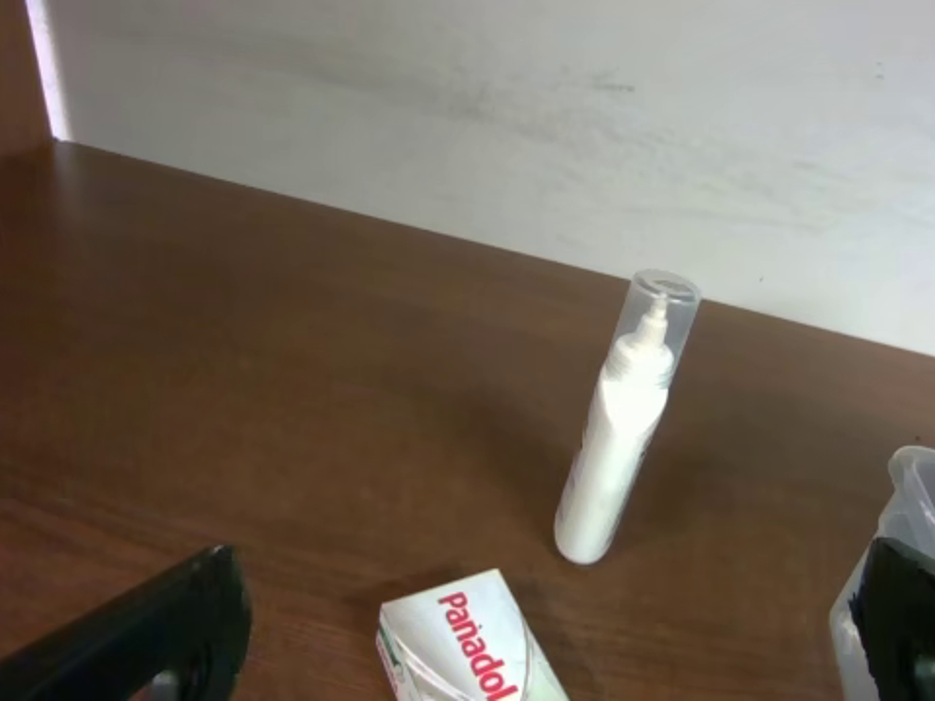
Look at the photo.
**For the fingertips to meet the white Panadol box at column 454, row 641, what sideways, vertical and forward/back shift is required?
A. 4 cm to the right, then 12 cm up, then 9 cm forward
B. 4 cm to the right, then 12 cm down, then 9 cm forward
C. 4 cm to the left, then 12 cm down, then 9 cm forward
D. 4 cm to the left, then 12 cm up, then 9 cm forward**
C.

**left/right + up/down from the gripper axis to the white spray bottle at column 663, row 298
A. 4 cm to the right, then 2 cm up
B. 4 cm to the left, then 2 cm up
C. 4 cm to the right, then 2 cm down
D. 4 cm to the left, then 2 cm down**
C.

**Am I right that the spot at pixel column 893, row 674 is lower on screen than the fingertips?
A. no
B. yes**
B.

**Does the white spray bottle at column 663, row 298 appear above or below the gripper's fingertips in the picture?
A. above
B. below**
A.

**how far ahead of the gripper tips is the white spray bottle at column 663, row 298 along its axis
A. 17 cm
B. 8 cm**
A.

